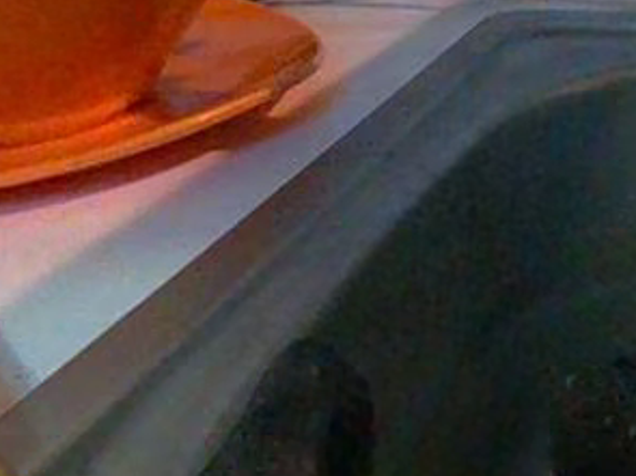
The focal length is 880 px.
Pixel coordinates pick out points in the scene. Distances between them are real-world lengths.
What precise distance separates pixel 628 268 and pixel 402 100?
112mm

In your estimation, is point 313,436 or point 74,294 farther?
point 74,294

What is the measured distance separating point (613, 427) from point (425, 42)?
31.6 centimetres

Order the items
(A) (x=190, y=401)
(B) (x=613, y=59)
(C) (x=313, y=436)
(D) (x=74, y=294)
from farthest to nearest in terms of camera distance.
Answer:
1. (B) (x=613, y=59)
2. (D) (x=74, y=294)
3. (A) (x=190, y=401)
4. (C) (x=313, y=436)

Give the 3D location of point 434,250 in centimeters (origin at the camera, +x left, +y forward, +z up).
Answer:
(-3.4, 25.6, -0.4)

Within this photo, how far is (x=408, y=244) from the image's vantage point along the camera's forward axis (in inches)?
9.56

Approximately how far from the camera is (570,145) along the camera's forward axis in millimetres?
316

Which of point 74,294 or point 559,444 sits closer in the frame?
point 559,444

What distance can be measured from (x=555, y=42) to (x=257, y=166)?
154mm

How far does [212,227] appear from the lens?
23.9 centimetres

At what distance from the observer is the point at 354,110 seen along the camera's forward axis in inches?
12.32

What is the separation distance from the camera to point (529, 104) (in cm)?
31.1

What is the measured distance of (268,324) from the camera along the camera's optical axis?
0.633 ft

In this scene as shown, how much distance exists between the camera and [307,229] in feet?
0.761

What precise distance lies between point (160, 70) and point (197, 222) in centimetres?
8.5

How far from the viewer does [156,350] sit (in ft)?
0.605

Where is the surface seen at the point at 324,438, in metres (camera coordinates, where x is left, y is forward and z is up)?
(-0.001, 0.081, -0.019)

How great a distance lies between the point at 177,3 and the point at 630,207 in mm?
181

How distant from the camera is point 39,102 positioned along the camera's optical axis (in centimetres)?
27.9

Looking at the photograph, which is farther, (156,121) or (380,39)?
(380,39)

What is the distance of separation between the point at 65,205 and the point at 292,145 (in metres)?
0.073

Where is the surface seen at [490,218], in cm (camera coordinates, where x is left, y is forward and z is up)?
(-5.7, 28.6, 0.6)

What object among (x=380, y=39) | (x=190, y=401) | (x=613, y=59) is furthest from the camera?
(x=380, y=39)
